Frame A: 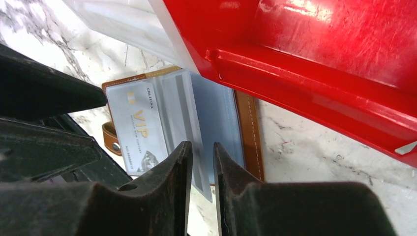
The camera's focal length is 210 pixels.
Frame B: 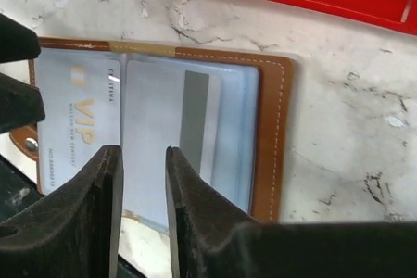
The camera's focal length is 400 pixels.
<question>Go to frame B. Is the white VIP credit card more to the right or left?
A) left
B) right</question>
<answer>A</answer>
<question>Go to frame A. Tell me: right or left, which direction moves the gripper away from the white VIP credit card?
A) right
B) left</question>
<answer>A</answer>
